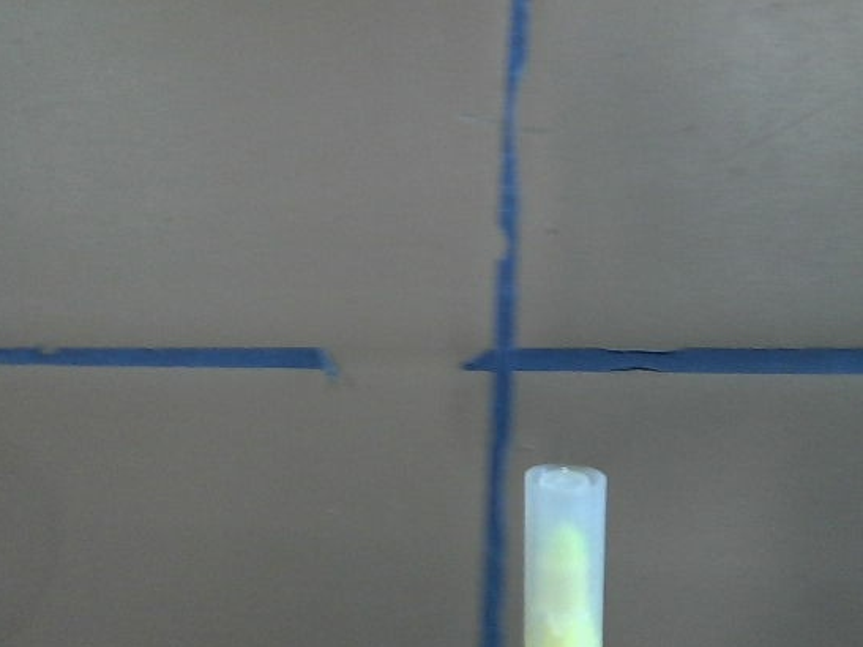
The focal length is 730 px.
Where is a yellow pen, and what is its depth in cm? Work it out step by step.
Location: (565, 497)
Opposite edges: (524, 583), (601, 583)
Size in pixels = 601 - 524 = 77 px
True size ≈ 1.4 cm
Depth = focal length * true size / size in pixels = 730 * 1.4 / 77 = 13.3 cm
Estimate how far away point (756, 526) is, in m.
0.27
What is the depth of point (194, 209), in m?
0.39
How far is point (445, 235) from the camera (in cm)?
34.1
